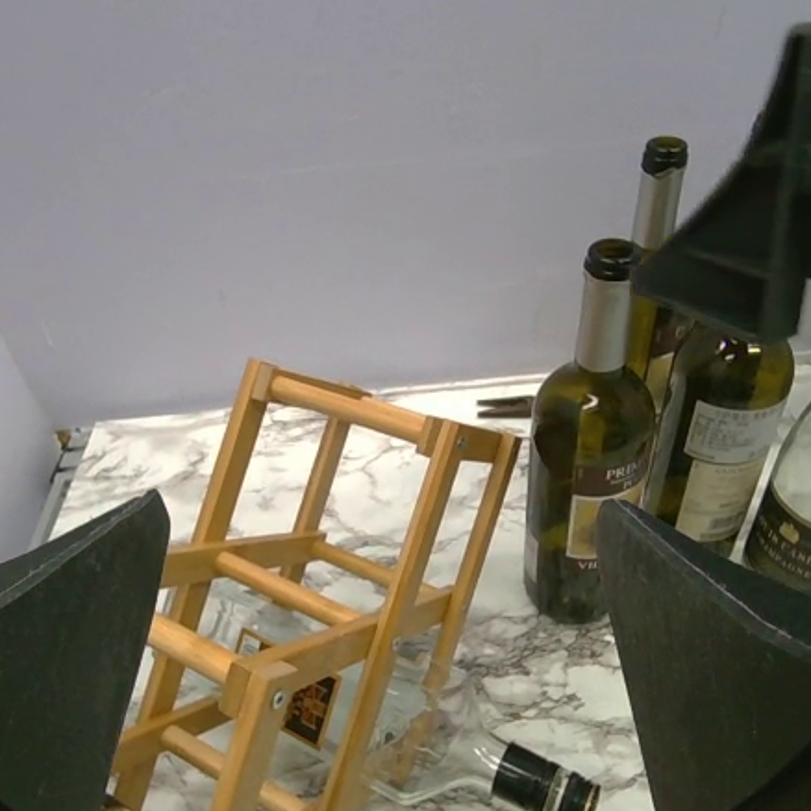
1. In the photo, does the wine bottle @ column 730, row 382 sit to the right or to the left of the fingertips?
right
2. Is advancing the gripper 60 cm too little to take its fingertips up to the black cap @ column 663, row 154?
nope
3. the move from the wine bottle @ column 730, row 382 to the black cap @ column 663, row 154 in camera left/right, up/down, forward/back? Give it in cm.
left 3.2 cm / up 14.9 cm / forward 2.5 cm
